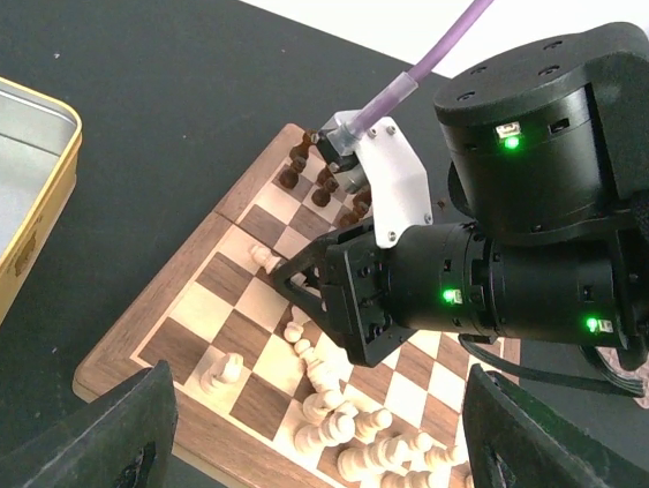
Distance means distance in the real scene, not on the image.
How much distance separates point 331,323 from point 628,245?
13.3 cm

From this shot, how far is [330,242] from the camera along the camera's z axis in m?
0.245

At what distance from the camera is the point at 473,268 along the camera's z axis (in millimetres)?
202

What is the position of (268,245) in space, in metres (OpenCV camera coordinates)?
(-0.042, 0.001, 0.335)

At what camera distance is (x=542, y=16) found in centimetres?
69.2

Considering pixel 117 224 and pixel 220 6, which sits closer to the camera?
pixel 117 224

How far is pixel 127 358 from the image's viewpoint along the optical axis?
0.248 meters

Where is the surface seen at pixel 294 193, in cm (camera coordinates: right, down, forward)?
(-2.5, -4.2, 37.7)

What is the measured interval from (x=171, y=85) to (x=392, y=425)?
1.121ft

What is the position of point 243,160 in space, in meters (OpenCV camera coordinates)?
(-0.072, -0.074, 0.403)

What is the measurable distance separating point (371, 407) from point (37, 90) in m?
0.342

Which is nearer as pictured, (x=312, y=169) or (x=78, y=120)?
(x=78, y=120)

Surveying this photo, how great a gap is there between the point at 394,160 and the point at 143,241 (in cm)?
18.5

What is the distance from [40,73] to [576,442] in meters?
0.420

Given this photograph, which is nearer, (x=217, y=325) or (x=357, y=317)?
(x=357, y=317)

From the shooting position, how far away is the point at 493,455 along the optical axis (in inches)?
3.23

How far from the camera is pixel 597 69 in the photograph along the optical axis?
13.6cm

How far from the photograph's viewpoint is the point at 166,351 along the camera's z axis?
0.854 ft

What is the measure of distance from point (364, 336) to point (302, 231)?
149 millimetres

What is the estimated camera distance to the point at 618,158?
149mm

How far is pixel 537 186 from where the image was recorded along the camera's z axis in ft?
0.507

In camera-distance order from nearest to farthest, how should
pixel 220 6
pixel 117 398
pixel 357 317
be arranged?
pixel 117 398, pixel 357 317, pixel 220 6

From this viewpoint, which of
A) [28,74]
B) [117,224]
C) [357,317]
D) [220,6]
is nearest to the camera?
[357,317]
